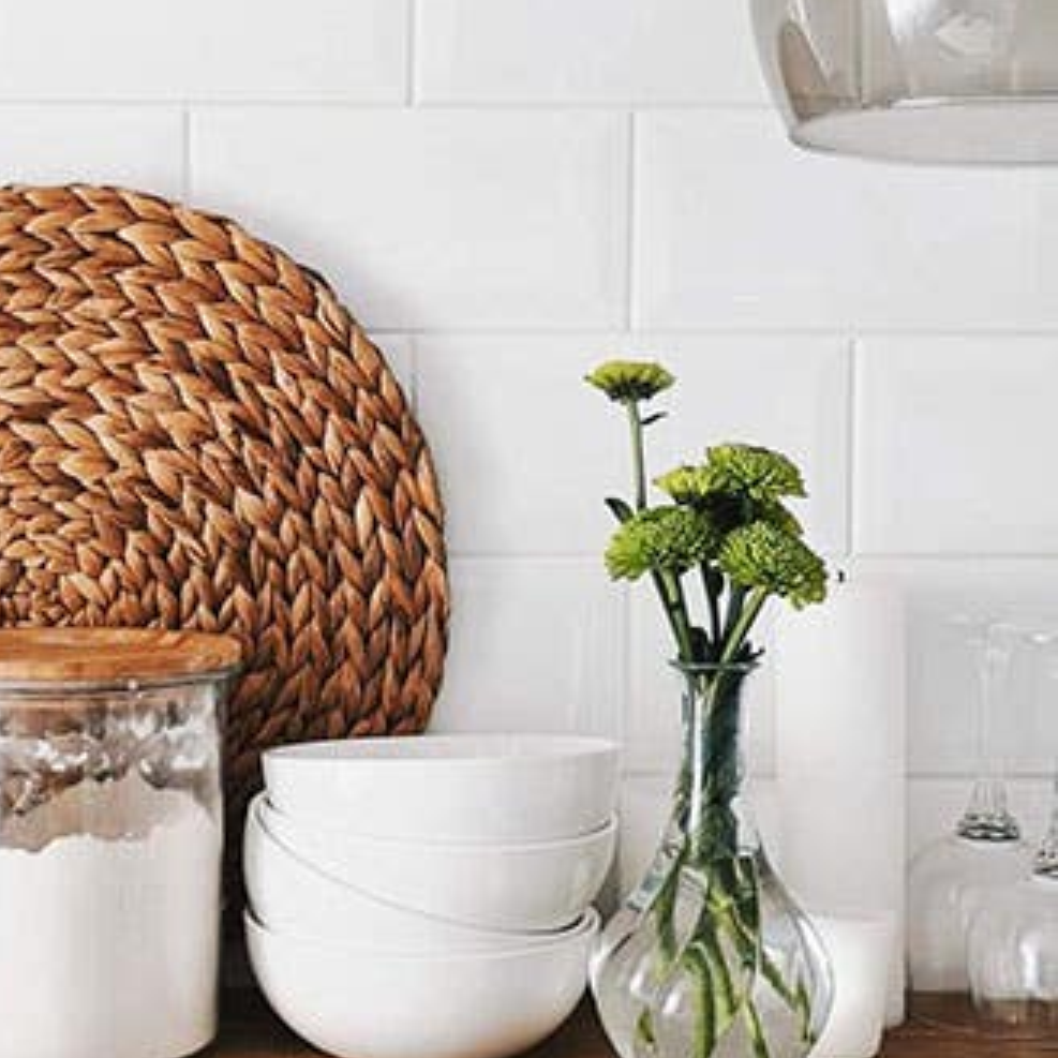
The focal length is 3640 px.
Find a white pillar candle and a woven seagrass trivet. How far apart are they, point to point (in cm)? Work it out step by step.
White pillar candle: pixel (844, 760), depth ≈ 150.6 cm
Woven seagrass trivet: pixel (56, 461), depth ≈ 155.0 cm
Offset in the image plane ≈ 35.0 cm
Depth offset = 155.0 − 150.6 = 4.4 cm
Total distance = √(offset in the image plane² + depth offset²) = √(35.0² + 4.4²) = 35.3 cm
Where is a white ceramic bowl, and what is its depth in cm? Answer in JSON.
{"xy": [419, 879], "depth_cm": 140.7}
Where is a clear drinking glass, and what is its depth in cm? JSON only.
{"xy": [972, 834], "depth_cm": 151.7}
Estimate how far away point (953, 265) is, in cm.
158.0
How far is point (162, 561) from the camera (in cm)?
154.5
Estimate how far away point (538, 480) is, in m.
1.582
